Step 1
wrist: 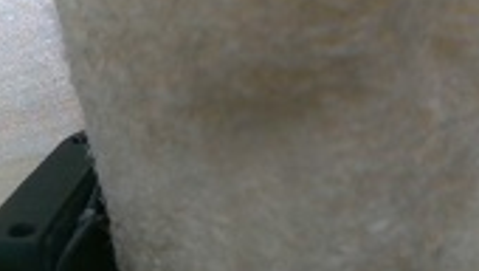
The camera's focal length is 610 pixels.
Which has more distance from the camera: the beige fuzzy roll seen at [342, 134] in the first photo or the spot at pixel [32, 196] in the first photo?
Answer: the spot at pixel [32, 196] in the first photo
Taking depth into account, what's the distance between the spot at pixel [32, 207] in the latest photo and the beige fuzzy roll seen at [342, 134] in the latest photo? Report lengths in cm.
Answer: 4.2 centimeters
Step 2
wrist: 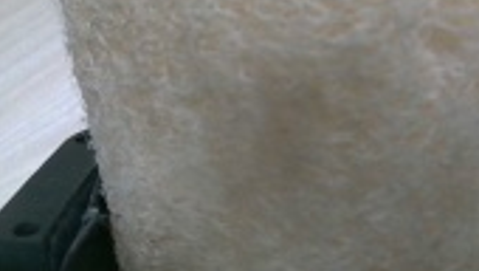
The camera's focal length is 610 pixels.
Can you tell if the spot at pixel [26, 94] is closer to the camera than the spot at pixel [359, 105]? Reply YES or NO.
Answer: NO
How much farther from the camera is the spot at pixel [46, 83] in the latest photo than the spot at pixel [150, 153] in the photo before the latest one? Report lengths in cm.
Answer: 20.4 centimeters
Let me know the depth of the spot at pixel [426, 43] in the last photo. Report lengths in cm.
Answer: 5.2 centimeters
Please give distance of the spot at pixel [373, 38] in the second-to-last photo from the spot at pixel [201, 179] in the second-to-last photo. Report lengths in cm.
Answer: 2.1 centimeters
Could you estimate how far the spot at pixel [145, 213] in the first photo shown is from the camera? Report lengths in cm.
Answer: 6.5 centimeters
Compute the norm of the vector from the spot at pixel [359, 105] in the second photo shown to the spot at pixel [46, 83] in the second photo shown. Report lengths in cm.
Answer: 23.3 centimeters
